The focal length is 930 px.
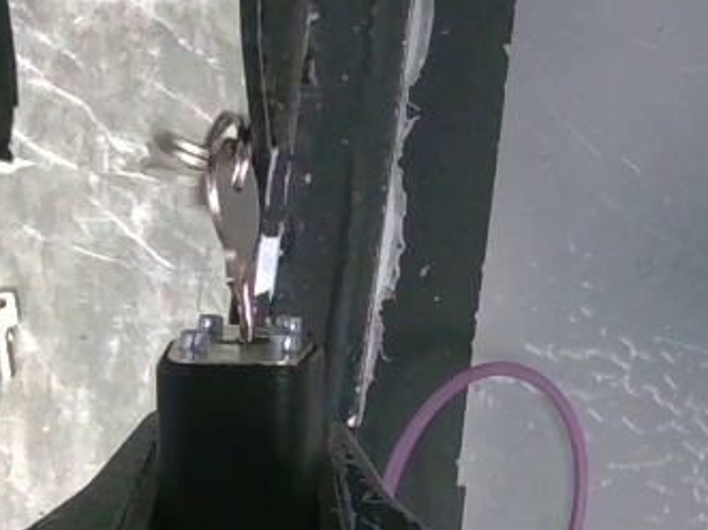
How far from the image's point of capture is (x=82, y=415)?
17.13 inches

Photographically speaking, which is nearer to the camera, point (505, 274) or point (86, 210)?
point (86, 210)

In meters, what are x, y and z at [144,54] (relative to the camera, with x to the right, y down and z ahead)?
(-0.101, -0.101, 0.446)

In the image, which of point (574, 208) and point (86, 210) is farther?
point (574, 208)

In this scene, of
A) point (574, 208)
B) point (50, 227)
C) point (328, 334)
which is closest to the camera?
point (50, 227)

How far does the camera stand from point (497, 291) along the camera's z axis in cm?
48.9

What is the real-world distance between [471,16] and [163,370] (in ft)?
1.369

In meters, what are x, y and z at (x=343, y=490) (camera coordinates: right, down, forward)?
(-0.001, 0.027, 0.107)

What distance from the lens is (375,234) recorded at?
1.550 ft

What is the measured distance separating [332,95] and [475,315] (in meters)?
0.134

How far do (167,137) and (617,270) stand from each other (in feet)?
0.820

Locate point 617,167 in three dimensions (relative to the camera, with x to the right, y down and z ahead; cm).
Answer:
(14.0, -5.1, 50.9)

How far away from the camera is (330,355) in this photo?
1.532ft

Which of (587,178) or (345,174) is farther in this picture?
(587,178)

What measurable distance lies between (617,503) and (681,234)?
15.2cm

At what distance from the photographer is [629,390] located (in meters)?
0.510

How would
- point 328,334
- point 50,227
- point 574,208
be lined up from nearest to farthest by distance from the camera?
point 50,227, point 328,334, point 574,208

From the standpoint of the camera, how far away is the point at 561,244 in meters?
0.499

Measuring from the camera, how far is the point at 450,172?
18.97 inches

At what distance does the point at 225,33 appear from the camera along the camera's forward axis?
456mm

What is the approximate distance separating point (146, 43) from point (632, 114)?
25.8cm

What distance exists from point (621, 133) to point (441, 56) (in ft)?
0.356

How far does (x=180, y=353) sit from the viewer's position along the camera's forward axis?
104 millimetres
